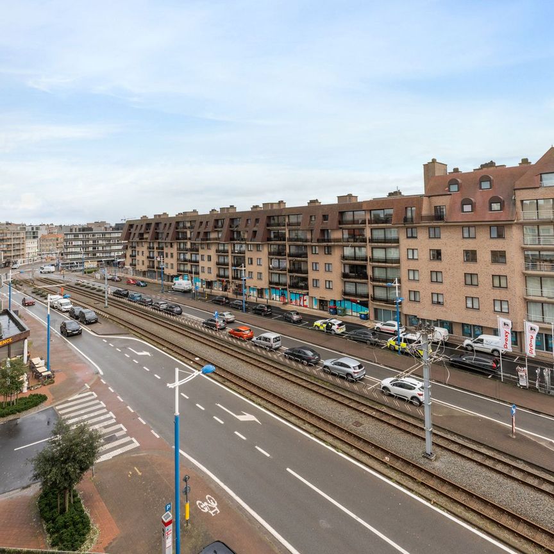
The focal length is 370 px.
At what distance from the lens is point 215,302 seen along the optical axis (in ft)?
224

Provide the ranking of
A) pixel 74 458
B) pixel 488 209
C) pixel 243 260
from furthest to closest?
pixel 243 260, pixel 488 209, pixel 74 458

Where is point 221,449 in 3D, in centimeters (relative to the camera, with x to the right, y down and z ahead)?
(-330, 1024, 2188)

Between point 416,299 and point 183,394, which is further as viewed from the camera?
point 416,299

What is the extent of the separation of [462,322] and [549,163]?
1894 cm

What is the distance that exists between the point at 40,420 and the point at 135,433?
800cm

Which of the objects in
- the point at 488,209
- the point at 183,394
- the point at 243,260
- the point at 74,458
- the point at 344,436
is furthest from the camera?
the point at 243,260

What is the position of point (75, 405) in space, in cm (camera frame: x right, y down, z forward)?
(-1537, 980, 2803)

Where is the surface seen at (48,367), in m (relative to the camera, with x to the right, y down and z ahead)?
(-21.50, 8.47, 34.59)

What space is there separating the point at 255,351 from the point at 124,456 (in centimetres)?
2098

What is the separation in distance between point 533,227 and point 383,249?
17.3 metres

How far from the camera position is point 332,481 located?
1891 centimetres

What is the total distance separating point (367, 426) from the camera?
24.6 m

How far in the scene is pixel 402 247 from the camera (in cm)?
4847

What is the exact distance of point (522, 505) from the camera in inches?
686

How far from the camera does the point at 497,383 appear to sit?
104 feet

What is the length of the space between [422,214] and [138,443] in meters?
40.0

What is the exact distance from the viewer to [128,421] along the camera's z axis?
25.3 meters

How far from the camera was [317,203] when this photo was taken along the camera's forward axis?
6425 centimetres

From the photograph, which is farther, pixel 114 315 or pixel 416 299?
pixel 114 315

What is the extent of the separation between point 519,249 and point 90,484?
43523 millimetres

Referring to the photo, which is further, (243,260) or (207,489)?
(243,260)

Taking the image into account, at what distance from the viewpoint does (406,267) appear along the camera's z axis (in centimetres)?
4825
